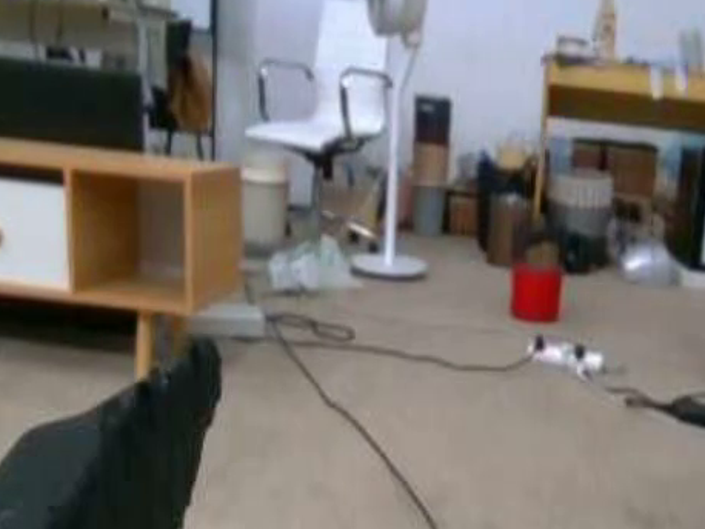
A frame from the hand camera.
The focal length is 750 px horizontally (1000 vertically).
By what amount is point column 337, row 217 deeper than point column 464, row 495 in m?
Answer: 2.61 meters more distance.
Need depth of point column 328, row 369 from the camera. Answer in m.
Answer: 2.04 meters.
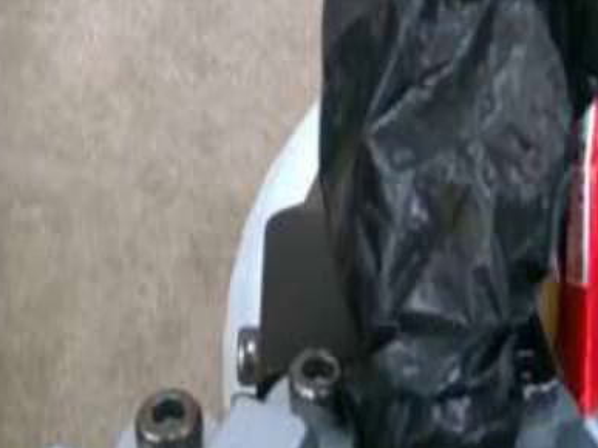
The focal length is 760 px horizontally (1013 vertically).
By what amount is point column 258, row 5 deeper than point column 404, row 207 in m?
Answer: 0.48 meters more distance.
Need depth of point column 468, row 260 from the camera. Answer in m.
Answer: 0.09 meters.
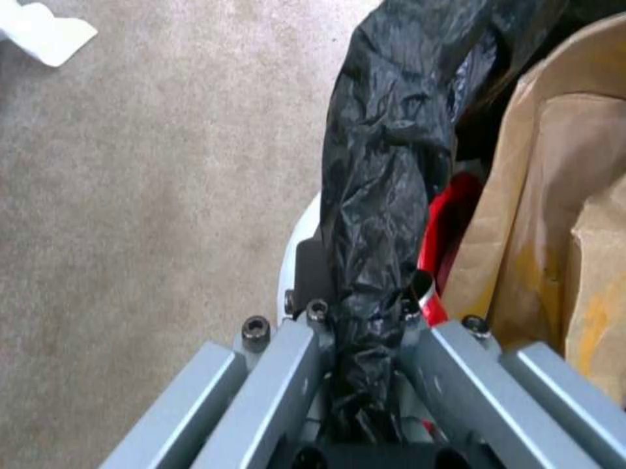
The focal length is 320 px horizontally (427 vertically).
By what amount is point column 238, row 240 deeper than point column 610, row 310 in m?
Answer: 0.44 meters more distance.
Need depth of point column 155, row 74 from the camera. Answer in m.
Answer: 0.63 meters.
